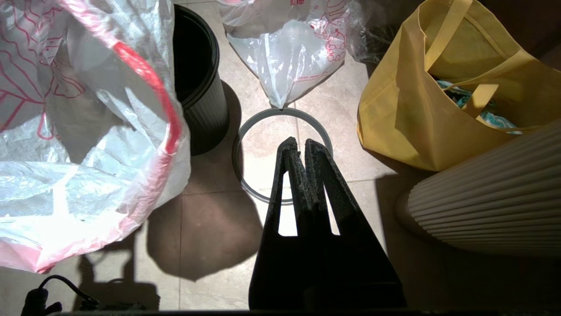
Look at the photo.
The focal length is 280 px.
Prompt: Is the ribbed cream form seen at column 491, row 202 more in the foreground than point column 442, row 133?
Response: Yep.

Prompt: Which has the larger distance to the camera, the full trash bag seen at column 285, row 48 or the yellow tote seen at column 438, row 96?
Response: Checking the full trash bag seen at column 285, row 48 against the yellow tote seen at column 438, row 96, the farther from the camera turns out to be the full trash bag.

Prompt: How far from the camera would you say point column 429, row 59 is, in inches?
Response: The depth of point column 429, row 59 is 19.9 in.

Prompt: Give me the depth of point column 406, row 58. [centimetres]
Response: Measured from the camera, point column 406, row 58 is 49.5 cm away.

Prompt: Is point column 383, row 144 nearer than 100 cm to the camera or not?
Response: Yep.

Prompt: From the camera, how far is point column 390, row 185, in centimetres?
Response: In this image, the depth of point column 390, row 185 is roughly 68.8 cm.

